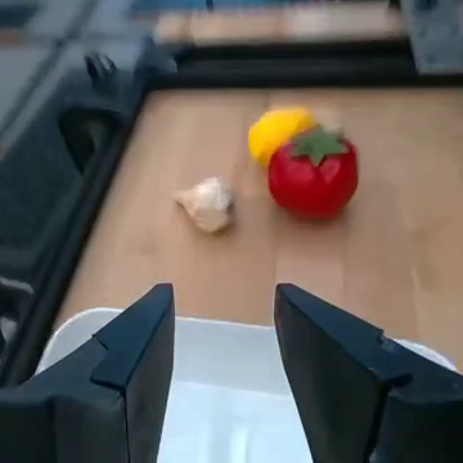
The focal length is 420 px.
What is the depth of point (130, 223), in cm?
35.6
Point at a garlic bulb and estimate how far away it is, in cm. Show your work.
Pixel: (207, 203)
Endpoints: (198, 184), (219, 231)
Span in the image = √((219 - 198)² + (231 - 184)²) = 51 px
Actual span ≈ 4.1 cm
Depth = focal length × actual span / span in the image = 420 × 4.1 / 51 = 33.8 cm
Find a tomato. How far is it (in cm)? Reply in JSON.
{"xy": [313, 172], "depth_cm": 29.6}
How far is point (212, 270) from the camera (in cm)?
31.5
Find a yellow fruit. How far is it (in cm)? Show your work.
Pixel: (279, 129)
Endpoints: (249, 152), (304, 107)
Span in the image = √((304 - 249)² + (152 - 107)²) = 71 px
Actual span ≈ 5.6 cm
Depth = focal length × actual span / span in the image = 420 × 5.6 / 71 = 33.1 cm
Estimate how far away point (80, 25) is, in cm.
241.2
